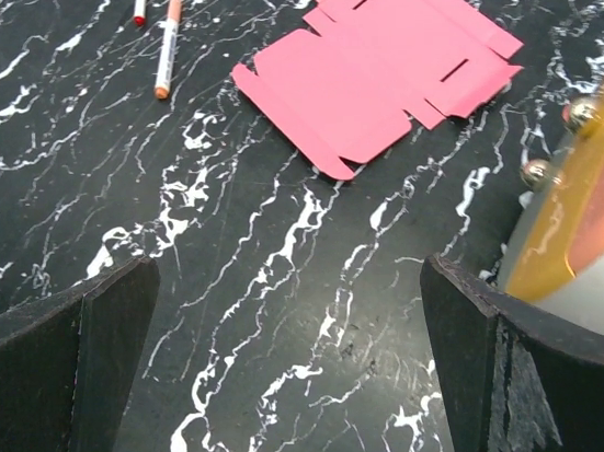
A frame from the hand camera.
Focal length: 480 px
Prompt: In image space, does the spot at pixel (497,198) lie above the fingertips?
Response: yes

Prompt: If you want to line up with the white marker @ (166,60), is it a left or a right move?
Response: left

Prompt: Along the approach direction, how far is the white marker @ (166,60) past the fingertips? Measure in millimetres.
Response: 332 mm

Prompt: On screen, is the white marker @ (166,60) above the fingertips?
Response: yes

